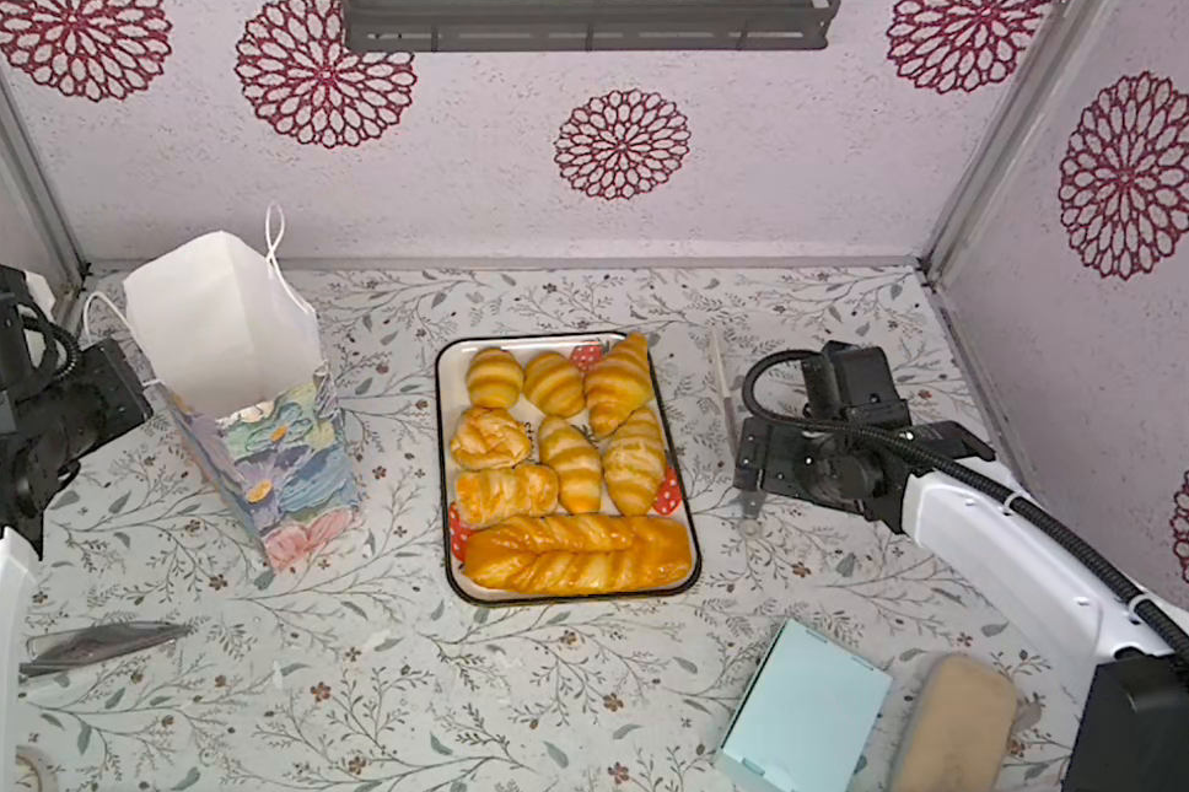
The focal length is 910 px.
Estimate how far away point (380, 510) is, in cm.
100.8
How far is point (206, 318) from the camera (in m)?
0.984
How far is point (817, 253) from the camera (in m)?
1.278
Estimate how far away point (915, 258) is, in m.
1.282
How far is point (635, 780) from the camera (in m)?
0.828
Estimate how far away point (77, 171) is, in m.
1.160
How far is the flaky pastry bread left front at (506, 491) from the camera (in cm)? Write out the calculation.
True size ≈ 11.6 cm
Endpoints: (452, 500), (561, 482)
Apparent size = √((561 − 452)² + (500 − 482)²) = 110 px
Distance = focal length × true size ÷ apparent size = 910 × 11.6 ÷ 110 = 96.0 cm
